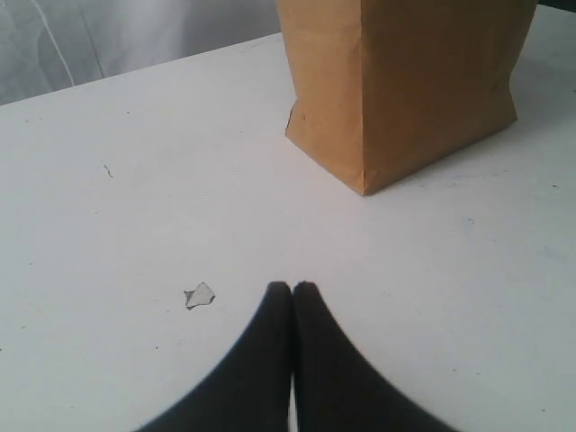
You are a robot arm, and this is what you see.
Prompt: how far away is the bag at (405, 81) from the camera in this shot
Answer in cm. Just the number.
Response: 35.2

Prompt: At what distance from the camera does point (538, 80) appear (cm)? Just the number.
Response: 56.8

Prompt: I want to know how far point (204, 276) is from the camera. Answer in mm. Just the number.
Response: 335

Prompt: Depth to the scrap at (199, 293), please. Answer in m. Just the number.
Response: 0.323

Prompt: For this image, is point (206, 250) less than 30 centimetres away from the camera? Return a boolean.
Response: false

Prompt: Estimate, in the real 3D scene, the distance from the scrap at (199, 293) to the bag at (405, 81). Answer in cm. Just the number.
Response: 22.8

